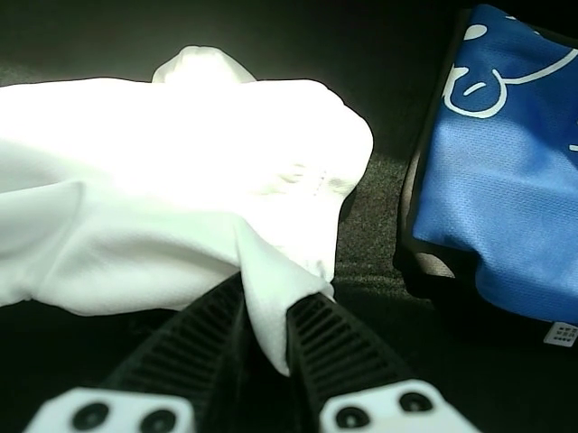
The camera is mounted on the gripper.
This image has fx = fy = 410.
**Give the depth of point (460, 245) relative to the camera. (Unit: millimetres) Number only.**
180

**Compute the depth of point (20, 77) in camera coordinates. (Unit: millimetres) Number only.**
221

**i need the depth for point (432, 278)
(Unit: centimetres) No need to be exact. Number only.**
21

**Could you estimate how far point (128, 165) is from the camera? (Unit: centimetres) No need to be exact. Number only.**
17

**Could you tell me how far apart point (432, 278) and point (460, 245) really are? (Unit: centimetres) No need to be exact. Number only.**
3

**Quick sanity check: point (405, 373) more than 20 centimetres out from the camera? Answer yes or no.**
no

